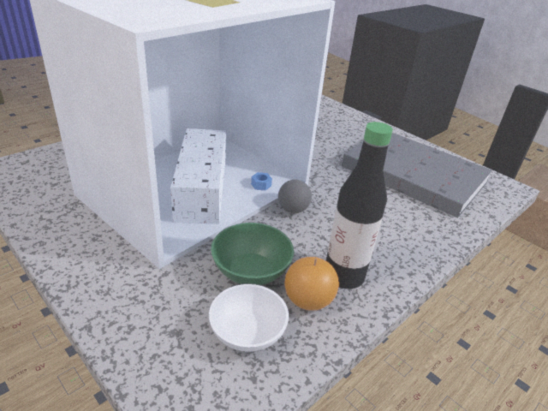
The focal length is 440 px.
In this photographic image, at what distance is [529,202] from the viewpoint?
84.5 centimetres

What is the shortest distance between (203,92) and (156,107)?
10.8 cm

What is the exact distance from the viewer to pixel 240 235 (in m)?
0.642

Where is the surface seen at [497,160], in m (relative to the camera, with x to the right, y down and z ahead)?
(1.026, -0.206, 2.000)

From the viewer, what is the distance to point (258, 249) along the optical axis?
64.5 cm

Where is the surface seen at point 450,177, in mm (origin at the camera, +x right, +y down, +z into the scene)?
(332, -52, 820)

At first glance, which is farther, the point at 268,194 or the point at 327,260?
the point at 268,194

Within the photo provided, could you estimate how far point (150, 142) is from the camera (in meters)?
0.497

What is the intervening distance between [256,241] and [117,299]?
0.206 m

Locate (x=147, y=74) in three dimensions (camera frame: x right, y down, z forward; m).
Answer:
(-0.212, -0.220, 0.732)

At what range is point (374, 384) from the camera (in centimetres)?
138.0

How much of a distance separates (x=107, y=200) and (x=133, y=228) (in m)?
0.065

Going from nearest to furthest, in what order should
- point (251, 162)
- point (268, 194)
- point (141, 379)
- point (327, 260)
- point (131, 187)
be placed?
point (141, 379), point (131, 187), point (327, 260), point (268, 194), point (251, 162)

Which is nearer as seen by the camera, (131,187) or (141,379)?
(141,379)

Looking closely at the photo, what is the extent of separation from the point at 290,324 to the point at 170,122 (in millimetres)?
458

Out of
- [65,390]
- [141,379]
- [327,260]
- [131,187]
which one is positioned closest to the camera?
[141,379]

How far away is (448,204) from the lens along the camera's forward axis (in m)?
0.765

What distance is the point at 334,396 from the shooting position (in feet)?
4.377

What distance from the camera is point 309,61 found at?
0.692 m

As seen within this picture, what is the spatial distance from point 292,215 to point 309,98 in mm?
195

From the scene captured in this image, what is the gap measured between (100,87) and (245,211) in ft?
0.972

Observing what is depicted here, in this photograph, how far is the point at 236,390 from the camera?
0.471m
